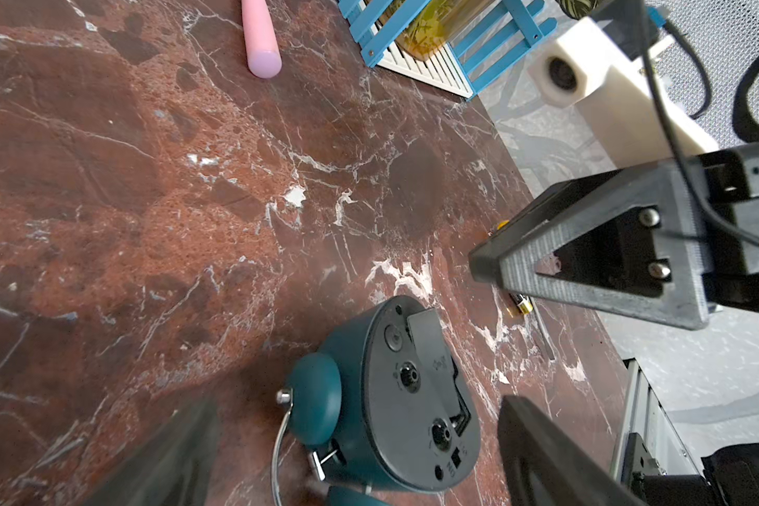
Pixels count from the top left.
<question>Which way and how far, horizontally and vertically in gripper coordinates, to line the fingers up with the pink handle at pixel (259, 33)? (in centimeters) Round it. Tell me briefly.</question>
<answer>Shift 7 centimeters to the left and 8 centimeters up.</answer>
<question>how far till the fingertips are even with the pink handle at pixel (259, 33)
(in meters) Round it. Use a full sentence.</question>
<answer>The forward offset of the pink handle at pixel (259, 33) from the gripper's fingertips along the tool axis is 0.24 meters.</answer>
